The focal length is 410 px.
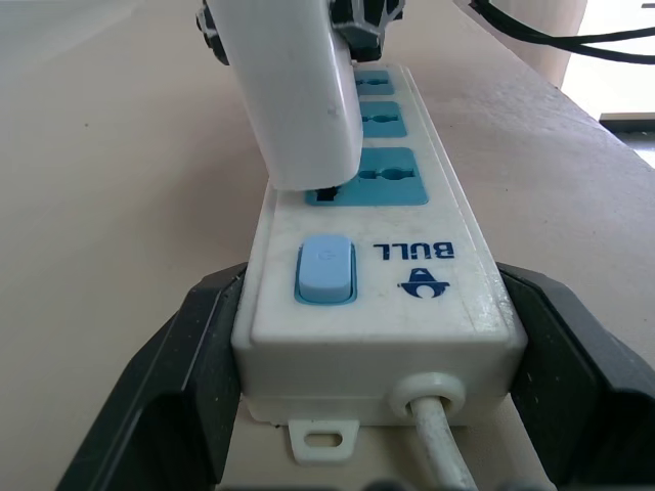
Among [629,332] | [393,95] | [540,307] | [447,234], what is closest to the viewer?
[540,307]

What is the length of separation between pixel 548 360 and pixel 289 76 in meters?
0.072

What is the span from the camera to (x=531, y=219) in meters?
0.158

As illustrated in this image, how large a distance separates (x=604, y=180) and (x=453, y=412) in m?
0.150

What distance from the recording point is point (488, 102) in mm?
245

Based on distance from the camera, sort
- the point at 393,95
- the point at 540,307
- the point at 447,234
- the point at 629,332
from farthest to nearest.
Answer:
the point at 393,95, the point at 629,332, the point at 447,234, the point at 540,307

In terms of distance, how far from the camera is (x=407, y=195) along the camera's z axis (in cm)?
10.7

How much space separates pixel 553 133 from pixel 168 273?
0.203 metres

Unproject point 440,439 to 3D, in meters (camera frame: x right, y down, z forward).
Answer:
(0.021, 0.035, 0.073)

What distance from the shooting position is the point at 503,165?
19.1cm

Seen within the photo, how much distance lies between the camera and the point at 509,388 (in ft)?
0.270

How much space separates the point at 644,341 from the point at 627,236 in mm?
52

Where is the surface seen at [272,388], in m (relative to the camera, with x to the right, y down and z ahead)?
(-0.011, 0.029, 0.083)

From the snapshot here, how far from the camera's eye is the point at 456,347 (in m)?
0.075

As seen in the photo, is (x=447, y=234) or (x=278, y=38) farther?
(x=447, y=234)

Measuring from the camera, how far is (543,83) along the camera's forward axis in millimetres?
265

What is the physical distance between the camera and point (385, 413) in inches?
3.48

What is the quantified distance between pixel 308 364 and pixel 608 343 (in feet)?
0.168

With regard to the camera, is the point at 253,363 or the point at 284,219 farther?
the point at 284,219

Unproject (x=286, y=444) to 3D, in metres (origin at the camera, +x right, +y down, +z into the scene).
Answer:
(-0.010, 0.046, 0.093)

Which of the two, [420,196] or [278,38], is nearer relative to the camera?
[278,38]

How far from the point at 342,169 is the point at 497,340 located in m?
0.052

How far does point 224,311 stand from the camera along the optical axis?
7.7 cm
